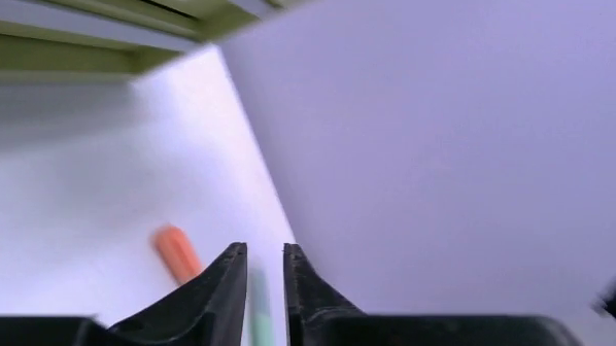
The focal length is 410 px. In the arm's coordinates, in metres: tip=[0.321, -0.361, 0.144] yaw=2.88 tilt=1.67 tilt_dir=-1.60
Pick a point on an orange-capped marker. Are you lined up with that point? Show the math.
Orange-capped marker: pixel (175, 248)
Going straight down, the gripper lands at: (5, 336)
Error right in the image: about 0.070 m
Error up in the image: about 0.123 m
Image right, in the arm's axes = (cos(yaw), sin(yaw)) = (cos(2.88), sin(2.88)) = (-0.966, 0.259)
Image up, in the arm's axes = (-sin(yaw), cos(yaw)) = (-0.259, -0.966)
Move = error right * image right + error up * image up = 0.070 * (-0.966, 0.259) + 0.123 * (-0.259, -0.966) = (-0.099, -0.101) m
New position = tip + move = (0.321, -0.361) + (-0.099, -0.101) = (0.222, -0.462) m
Length of the move = sqrt((-0.099)^2 + (-0.101)^2) = 0.141 m
Lined up (within 0.02 m)? 0.141 >= 0.02, so no
